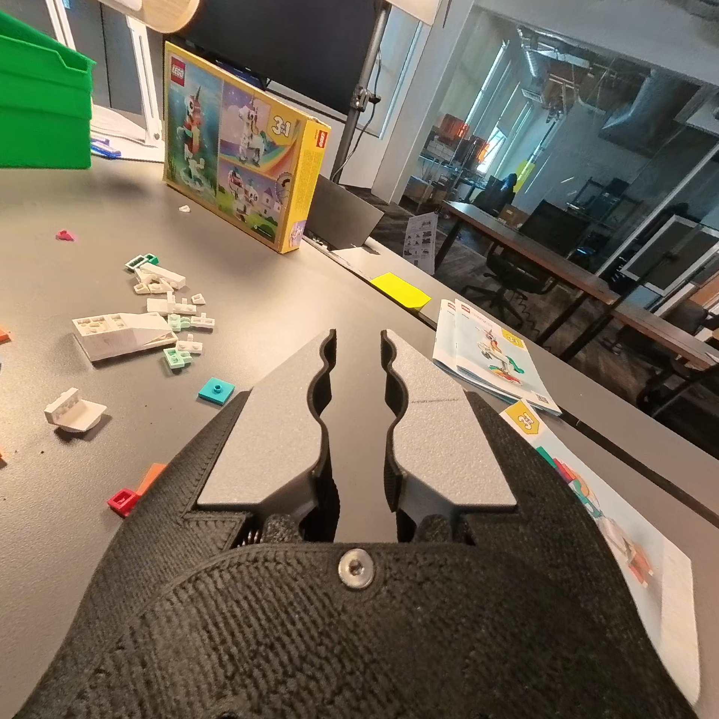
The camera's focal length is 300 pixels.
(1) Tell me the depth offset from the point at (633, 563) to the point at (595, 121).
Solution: 416 centimeters.
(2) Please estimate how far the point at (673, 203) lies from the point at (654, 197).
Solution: 26 centimeters.
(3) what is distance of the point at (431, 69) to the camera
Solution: 408 centimeters.
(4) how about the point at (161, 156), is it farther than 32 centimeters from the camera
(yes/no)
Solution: Yes.
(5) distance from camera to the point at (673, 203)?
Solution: 432 centimeters.
